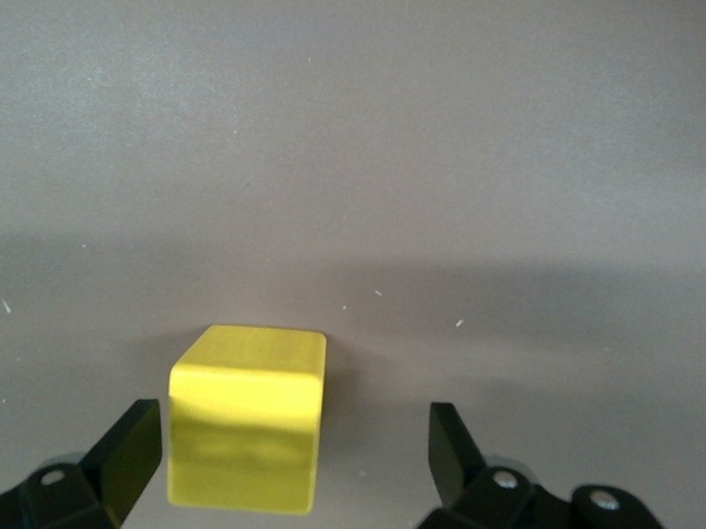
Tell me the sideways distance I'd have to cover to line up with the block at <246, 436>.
1.6 centimetres left, approximately.
